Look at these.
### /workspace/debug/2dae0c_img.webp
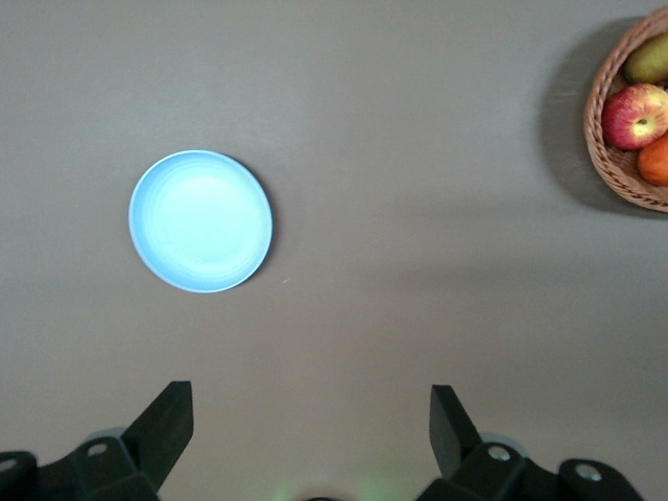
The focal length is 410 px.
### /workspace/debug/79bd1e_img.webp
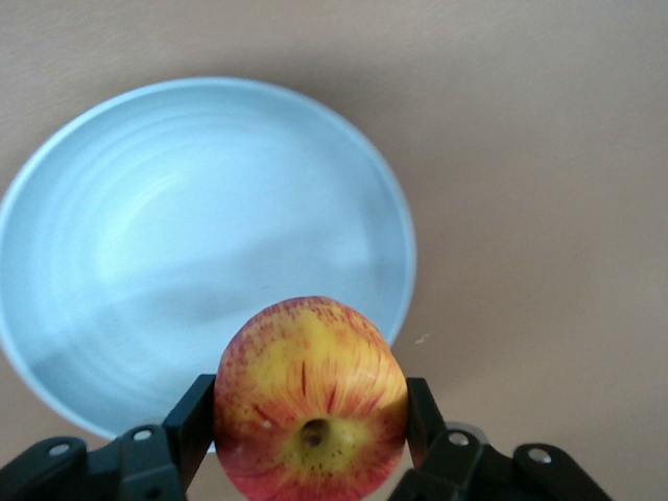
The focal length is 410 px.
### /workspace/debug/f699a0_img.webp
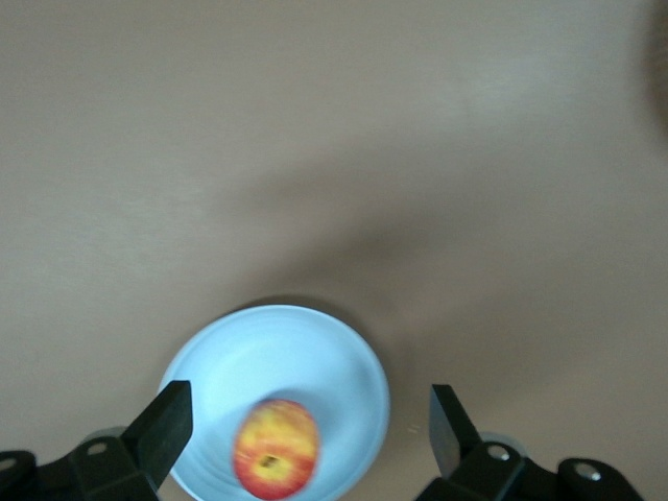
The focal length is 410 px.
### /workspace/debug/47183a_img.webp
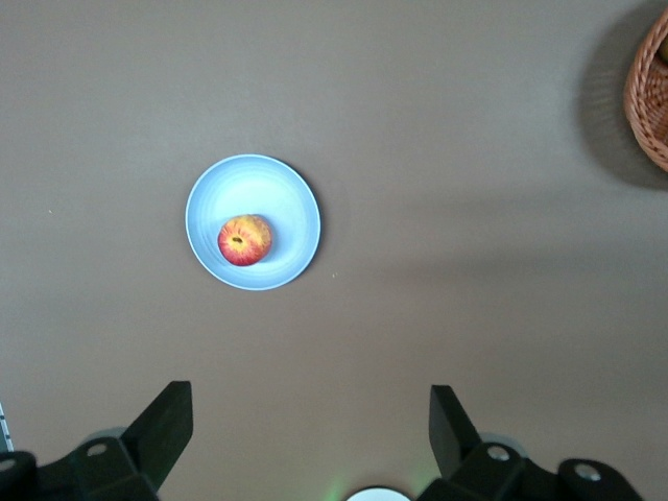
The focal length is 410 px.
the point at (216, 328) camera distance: 659 millimeters
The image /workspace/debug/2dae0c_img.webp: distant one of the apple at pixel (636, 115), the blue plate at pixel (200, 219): the blue plate
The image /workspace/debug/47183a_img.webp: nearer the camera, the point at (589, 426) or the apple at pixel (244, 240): the apple at pixel (244, 240)
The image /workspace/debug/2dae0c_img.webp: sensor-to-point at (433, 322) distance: 614 millimeters
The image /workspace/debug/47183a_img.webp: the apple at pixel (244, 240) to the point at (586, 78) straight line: 516 millimeters
